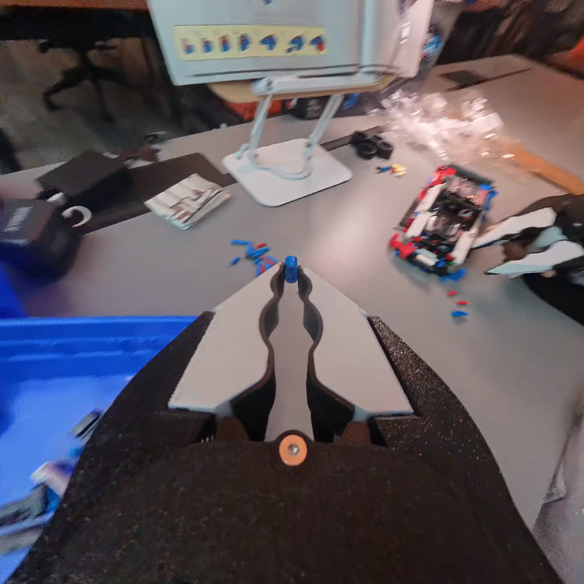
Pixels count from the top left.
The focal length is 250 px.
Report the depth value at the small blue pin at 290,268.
Around 13.9 cm.
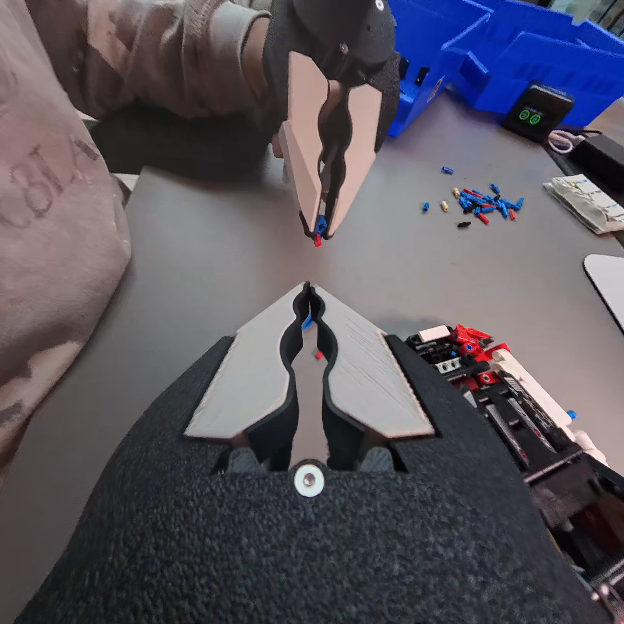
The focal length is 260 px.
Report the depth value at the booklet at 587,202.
Around 35.0 cm.
